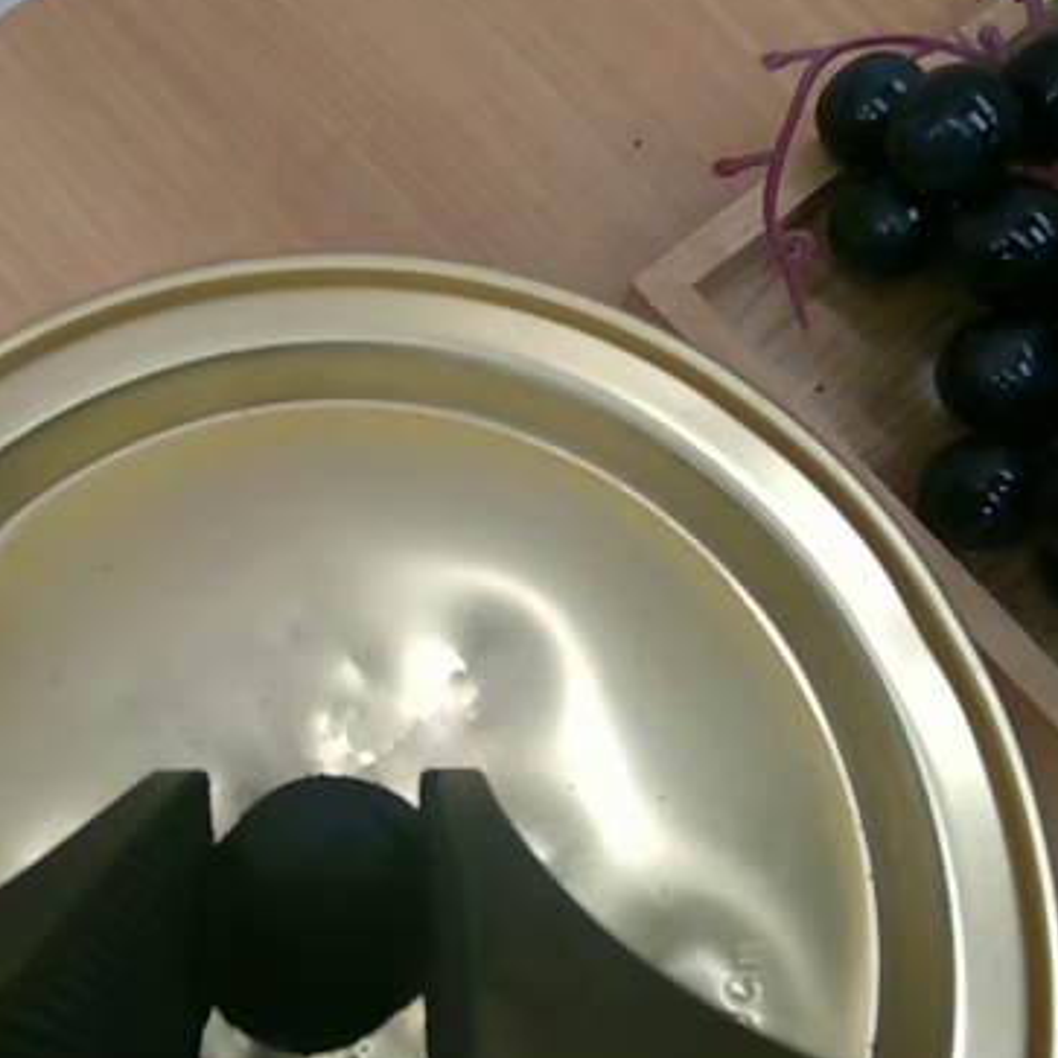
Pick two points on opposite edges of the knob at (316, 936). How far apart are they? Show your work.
Physical size ≈ 2.8 cm
Edges: (316, 776), (316, 1053)
Size in pixels = 1053 − 776 = 277 px
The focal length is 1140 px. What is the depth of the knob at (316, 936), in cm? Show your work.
Depth = focal length × physical size ÷ size in pixels = 1140 × 2.8 ÷ 277 = 11.5 cm
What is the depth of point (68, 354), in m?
0.151
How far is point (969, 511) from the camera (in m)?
0.191
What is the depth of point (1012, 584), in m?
0.208
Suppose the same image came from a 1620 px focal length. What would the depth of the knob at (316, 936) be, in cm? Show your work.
Depth = focal length × physical size ÷ size in pixels = 1620 × 2.8 ÷ 277 = 16.4 cm
